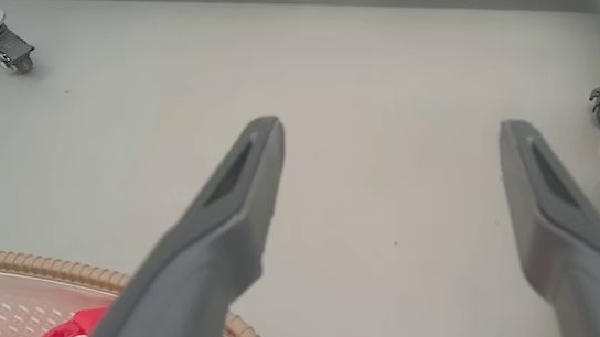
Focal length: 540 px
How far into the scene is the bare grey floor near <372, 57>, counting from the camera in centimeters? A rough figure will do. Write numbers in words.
sixty-three centimetres
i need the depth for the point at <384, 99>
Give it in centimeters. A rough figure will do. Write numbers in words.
fifty-nine centimetres
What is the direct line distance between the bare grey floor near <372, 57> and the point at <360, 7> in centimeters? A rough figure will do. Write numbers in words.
ten centimetres
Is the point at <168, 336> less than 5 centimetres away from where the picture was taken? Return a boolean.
false
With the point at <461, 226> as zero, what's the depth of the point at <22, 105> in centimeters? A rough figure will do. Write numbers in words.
twenty centimetres
